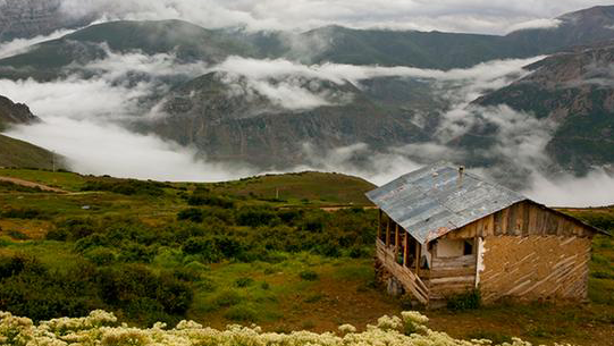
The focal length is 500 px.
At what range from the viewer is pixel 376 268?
23497 mm

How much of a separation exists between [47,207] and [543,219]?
42.7 meters

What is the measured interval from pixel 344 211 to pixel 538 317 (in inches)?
1306

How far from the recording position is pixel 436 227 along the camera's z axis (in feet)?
58.6

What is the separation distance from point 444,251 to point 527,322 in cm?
393

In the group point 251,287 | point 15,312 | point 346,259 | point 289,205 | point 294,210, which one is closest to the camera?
point 15,312

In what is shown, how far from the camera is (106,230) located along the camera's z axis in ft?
103

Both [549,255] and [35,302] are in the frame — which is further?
[549,255]

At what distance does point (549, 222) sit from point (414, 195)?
540 centimetres

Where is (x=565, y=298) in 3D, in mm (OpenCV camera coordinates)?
(10116, 4947, 19939)

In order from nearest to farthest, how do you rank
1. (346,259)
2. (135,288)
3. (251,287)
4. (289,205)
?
1. (135,288)
2. (251,287)
3. (346,259)
4. (289,205)

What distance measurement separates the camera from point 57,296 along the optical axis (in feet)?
48.5

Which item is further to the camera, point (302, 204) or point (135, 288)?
point (302, 204)

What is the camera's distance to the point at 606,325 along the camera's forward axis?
18161mm

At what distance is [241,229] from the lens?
38333 mm

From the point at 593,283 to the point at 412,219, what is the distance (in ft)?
35.7

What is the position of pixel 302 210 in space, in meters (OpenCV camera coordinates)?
(-0.49, 3.82, 50.29)

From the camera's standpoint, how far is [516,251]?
18806 millimetres

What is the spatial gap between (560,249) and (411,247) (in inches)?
231

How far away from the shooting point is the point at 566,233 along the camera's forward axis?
64.0ft

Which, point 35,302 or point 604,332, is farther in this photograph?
point 604,332

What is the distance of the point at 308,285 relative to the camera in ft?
72.6

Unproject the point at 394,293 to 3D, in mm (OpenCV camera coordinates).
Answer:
(3632, 5031, 20868)
